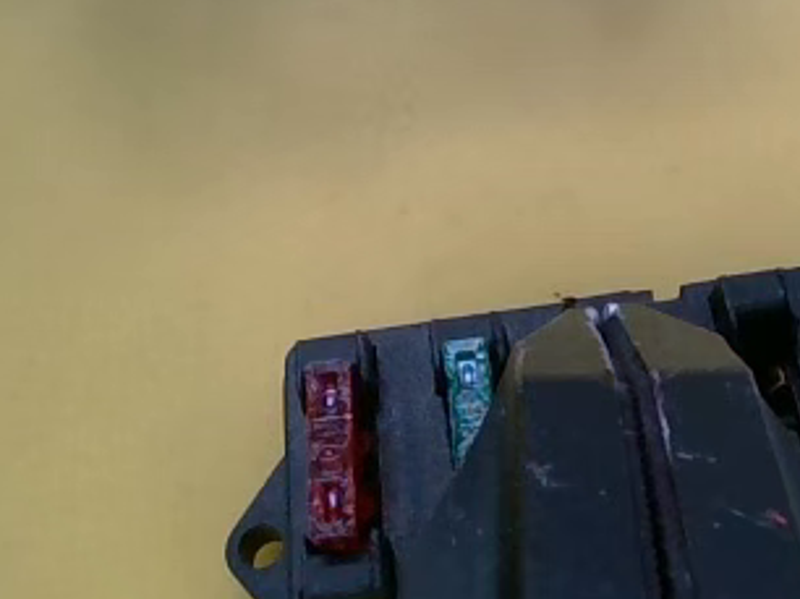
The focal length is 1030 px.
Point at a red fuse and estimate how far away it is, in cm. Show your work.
Location: (338, 479)
Endpoints: (338, 362), (341, 553)
Size in pixels = √((341 − 338)² + (553 − 362)²) = 191 px
Real size ≈ 2.2 cm
Distance from the camera = focal length × real size / size in pixels = 1030 × 2.2 / 191 = 11.9 cm
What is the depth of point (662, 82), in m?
0.176
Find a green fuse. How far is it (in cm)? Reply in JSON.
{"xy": [466, 359], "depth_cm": 11.8}
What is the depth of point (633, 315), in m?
0.098
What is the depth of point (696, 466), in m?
0.068
